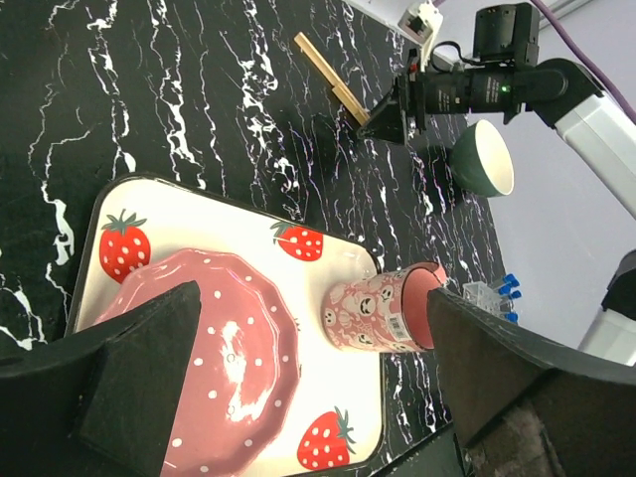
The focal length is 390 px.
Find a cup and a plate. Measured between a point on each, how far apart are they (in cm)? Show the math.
Cup: at (376, 313), depth: about 39.1 cm
Plate: at (243, 373), depth: about 36.3 cm
Difference across the image: about 13.8 cm
Depth difference = 39.1 - 36.3 = 2.8 cm
Distance = sqrt(difference across the image^2 + depth difference^2) = sqrt(13.8^2 + 2.8^2) = 14.1 cm
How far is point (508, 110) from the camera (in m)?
0.47
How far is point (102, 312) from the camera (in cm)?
28.8
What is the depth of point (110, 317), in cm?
28.8
